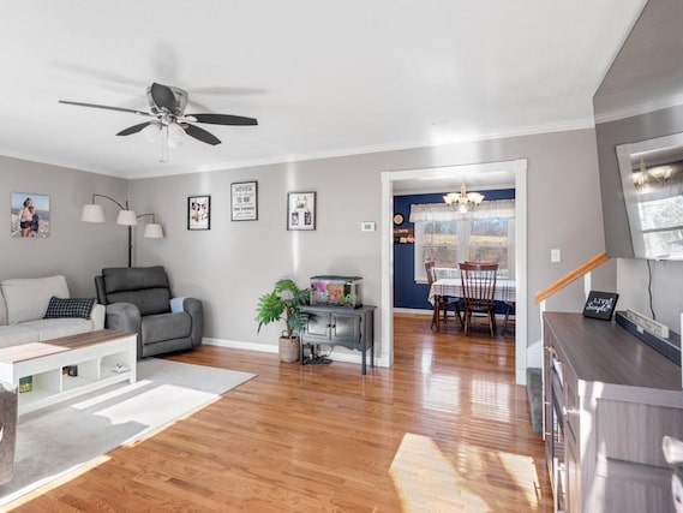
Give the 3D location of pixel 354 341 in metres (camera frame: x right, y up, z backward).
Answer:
(0.13, -0.88, -3.97)

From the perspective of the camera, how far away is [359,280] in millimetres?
4214

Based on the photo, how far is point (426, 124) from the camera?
138 inches

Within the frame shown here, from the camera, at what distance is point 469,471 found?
2.21 m

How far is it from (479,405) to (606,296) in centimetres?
146

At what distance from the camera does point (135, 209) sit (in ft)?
18.5

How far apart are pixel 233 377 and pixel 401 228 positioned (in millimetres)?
4981

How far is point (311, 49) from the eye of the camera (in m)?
2.19

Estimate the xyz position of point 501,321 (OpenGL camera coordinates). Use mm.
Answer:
(2690, -1095, -6609)

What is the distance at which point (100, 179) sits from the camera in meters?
5.29

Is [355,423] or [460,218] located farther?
[460,218]

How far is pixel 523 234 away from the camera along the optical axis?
368 centimetres

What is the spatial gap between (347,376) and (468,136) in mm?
2671

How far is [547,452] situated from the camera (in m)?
2.11

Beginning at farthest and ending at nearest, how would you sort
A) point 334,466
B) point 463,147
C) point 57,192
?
point 57,192, point 463,147, point 334,466

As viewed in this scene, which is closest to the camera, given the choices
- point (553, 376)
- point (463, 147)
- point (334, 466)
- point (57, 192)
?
point (553, 376)

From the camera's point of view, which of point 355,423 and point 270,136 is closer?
point 355,423

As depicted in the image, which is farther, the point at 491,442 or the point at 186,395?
the point at 186,395

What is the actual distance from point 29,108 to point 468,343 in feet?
17.7

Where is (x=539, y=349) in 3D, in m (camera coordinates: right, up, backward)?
(1.83, -0.86, -3.63)

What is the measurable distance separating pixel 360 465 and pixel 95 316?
3457 millimetres

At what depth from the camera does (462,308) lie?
6100mm

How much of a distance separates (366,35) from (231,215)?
3.41m
